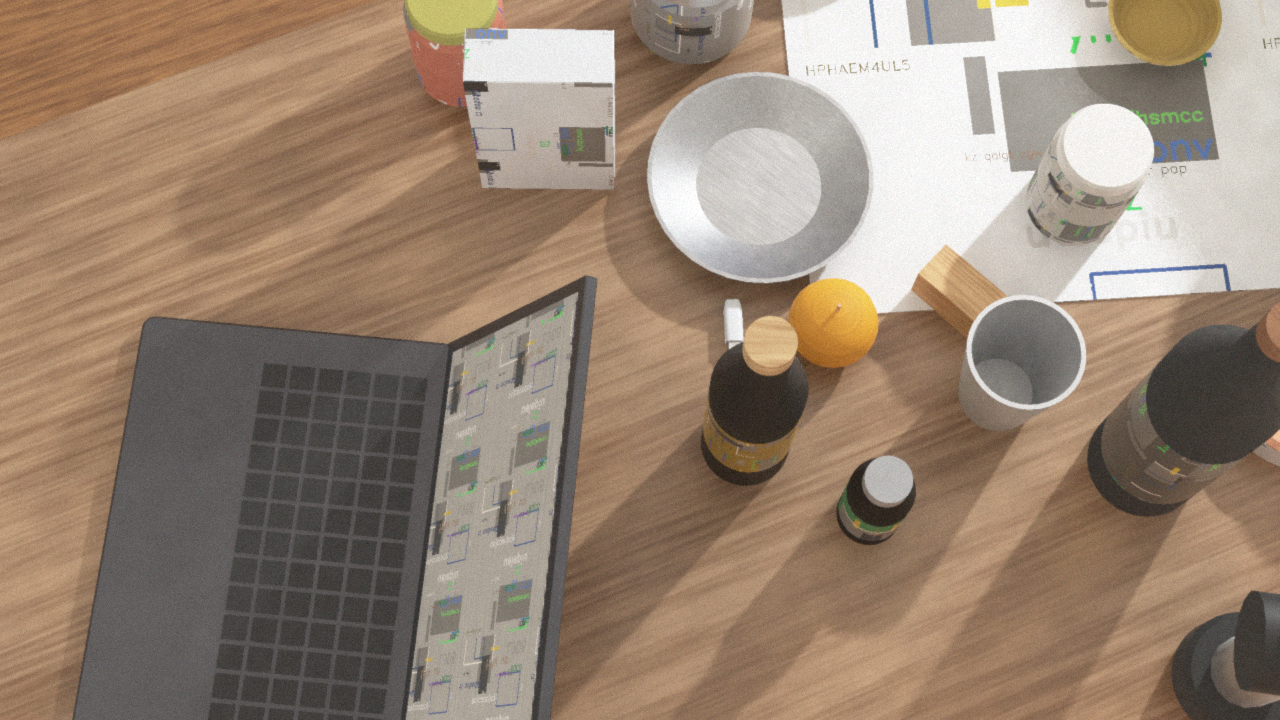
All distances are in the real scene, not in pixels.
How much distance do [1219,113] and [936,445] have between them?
12.73 inches

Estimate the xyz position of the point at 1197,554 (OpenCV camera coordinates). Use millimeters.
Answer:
(371, 129, 1268)

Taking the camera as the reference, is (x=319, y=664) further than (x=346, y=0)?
No

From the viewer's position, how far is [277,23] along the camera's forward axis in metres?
2.246

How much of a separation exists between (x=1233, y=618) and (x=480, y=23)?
24.47 inches

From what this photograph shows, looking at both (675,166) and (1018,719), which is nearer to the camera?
(1018,719)

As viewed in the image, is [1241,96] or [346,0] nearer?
[1241,96]

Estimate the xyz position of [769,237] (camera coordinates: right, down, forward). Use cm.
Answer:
(9.0, -8.5, 132.3)

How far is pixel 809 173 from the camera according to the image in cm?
133.7

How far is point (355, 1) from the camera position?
88.79 inches

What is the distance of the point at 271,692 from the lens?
4.016 ft

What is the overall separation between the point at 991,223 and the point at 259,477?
53.2cm

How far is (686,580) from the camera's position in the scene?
1.260 meters

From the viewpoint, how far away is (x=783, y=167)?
133.8 cm

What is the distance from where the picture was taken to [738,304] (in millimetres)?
1303

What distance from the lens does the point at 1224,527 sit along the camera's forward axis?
1.274 m

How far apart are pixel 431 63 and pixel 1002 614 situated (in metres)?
0.531
